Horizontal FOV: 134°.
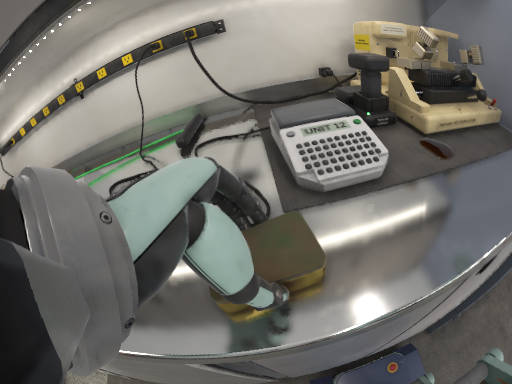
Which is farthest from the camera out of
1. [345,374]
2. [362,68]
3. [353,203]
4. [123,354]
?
[345,374]

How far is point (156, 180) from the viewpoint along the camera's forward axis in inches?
3.25

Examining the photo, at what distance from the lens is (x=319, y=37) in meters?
0.49

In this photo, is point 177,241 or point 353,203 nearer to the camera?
point 177,241

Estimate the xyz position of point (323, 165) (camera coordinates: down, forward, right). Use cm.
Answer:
(-3.2, 25.2, 8.1)

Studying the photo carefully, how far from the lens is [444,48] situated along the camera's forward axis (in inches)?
13.82

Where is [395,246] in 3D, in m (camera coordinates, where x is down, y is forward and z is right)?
(0.053, 0.177, 0.135)

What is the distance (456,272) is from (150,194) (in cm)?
24.5

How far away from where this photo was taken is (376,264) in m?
0.17

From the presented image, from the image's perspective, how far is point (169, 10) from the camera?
40.1 cm

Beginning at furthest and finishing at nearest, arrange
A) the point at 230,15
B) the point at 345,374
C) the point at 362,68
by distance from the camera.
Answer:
the point at 345,374 > the point at 230,15 > the point at 362,68

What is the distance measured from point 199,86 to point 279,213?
0.48 meters

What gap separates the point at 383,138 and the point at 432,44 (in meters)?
0.23

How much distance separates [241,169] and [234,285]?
0.25 m

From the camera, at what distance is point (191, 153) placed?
42.5 cm

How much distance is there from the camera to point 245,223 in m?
0.20

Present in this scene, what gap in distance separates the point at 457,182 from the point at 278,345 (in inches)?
11.83

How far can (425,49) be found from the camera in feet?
0.87

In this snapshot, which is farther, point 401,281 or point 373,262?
point 373,262

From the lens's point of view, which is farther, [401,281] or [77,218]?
[401,281]

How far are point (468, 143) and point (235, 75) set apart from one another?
581mm

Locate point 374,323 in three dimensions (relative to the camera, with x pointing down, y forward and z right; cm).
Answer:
(10.4, 13.3, 9.4)

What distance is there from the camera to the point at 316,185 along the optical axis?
0.25 m
